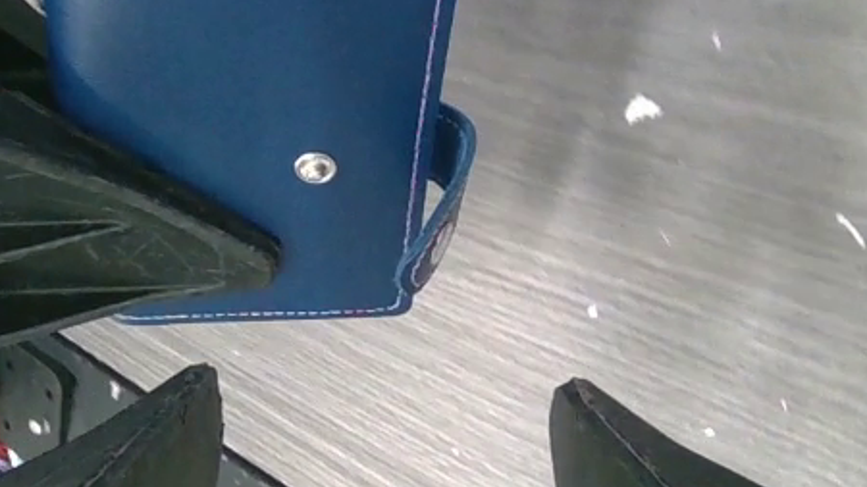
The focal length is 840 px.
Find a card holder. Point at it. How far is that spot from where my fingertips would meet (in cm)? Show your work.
Where the fingertips would meet: at (384, 386), depth ≈ 14.9 cm
Card holder: at (251, 20), depth ≈ 15.1 cm
Ahead = object depth − fingertip depth = 15.1 − 14.9 = 0.2 cm
Right of the fingertips ≈ -2.4 cm
Down from the fingertips ≈ -6.6 cm
Straight-line distance = √(ahead² + right² + down²) = √(0.2² + (-2.4)² + (-6.6)²) = 7.0 cm
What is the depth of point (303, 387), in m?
0.35
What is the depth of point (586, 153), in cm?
25.3
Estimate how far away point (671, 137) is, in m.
0.24
